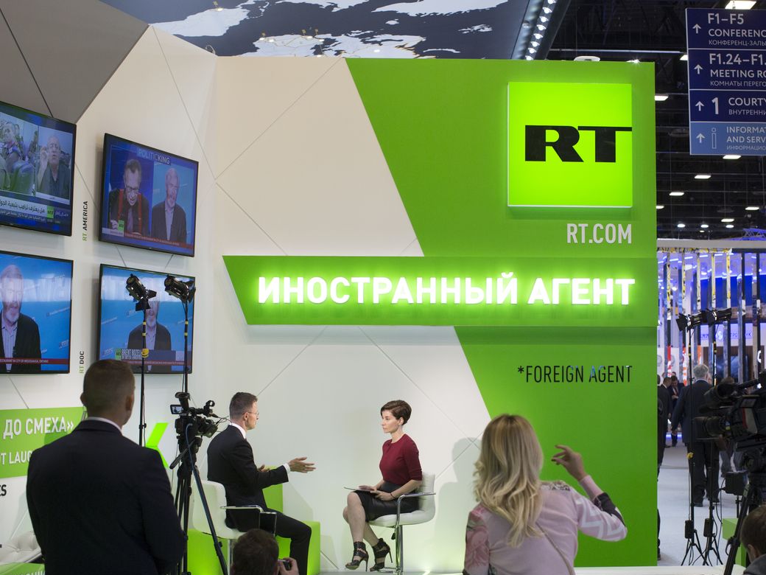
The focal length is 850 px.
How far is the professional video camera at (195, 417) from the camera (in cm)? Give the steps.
Edges: (172, 413), (215, 414)
Physical span ≈ 23.2 cm
Span in pixels = sqrt((215 - 172)^2 + (414 - 413)^2) = 43 px
Depth = focal length * physical span / span in pixels = 850 * 23.2 / 43 = 458.6 cm
